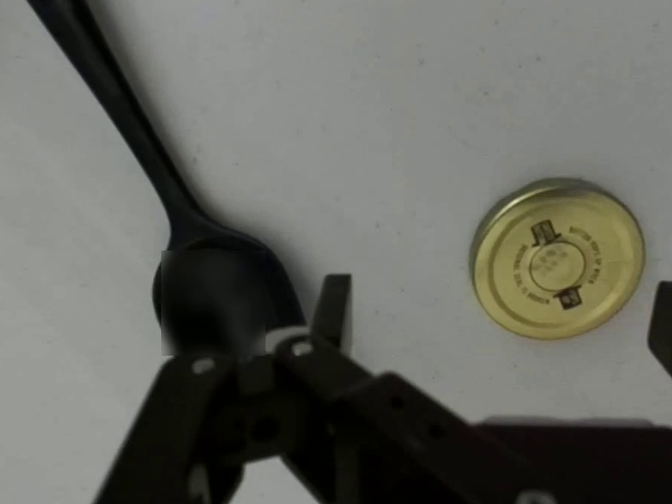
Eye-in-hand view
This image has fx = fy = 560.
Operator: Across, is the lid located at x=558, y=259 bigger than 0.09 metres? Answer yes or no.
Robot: no
